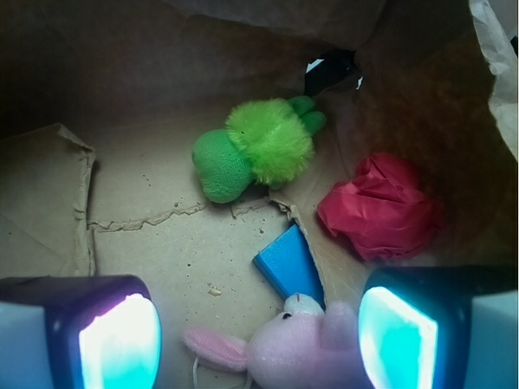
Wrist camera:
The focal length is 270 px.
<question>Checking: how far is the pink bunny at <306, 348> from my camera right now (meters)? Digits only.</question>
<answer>0.103</answer>
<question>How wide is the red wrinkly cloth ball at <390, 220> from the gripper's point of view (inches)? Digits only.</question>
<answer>1.7</answer>
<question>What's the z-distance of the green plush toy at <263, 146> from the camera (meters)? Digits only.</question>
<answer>0.128</answer>
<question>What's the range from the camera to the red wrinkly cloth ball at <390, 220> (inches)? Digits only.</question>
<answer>4.7</answer>
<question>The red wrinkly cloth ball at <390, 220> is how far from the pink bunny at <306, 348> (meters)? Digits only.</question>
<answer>0.066</answer>
